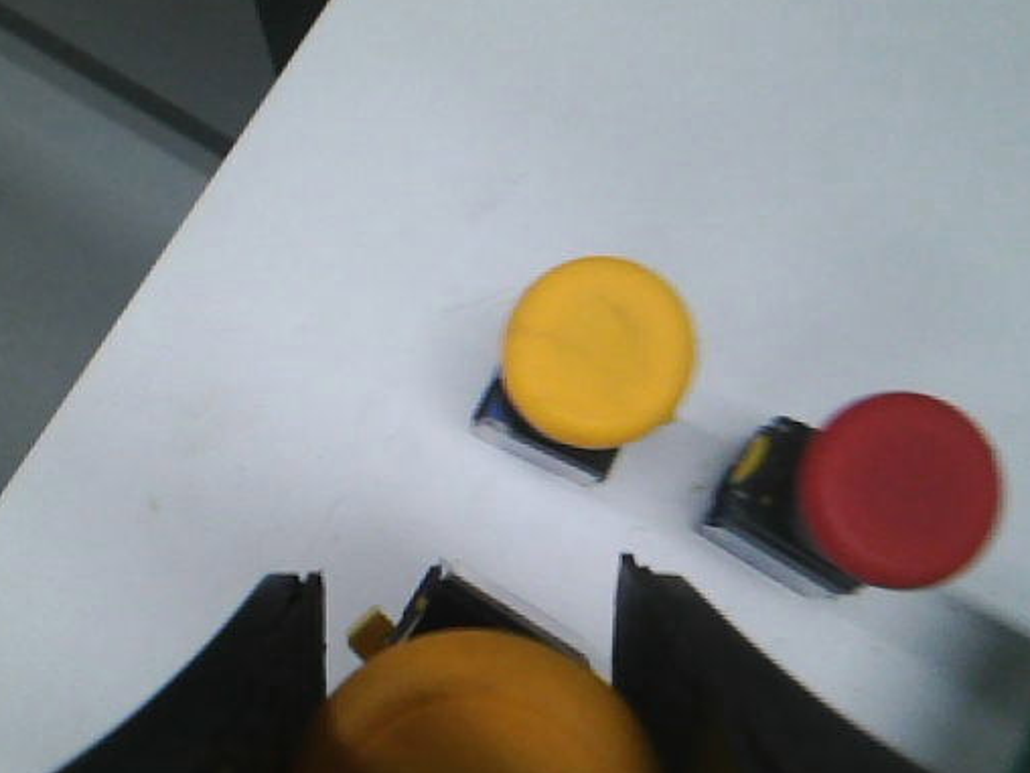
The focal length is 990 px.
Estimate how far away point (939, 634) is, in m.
0.26
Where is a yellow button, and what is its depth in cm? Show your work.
Position in the image: (601, 345)
Endpoints: (556, 440), (643, 265)
Size in the image = √((643 - 556)² + (440 - 265)²) = 195 px
Real size ≈ 3.8 cm
Distance = focal length · real size / size in the image = 990 · 3.8 / 195 = 19.3 cm
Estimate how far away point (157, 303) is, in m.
0.26
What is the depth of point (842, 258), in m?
0.27
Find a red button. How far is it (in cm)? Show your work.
Position in the image: (899, 479)
Endpoints: (831, 422), (970, 561)
Size in the image = √((970 - 831)² + (561 - 422)²) = 197 px
Real size ≈ 3.5 cm
Distance = focal length · real size / size in the image = 990 · 3.5 / 197 = 17.6 cm
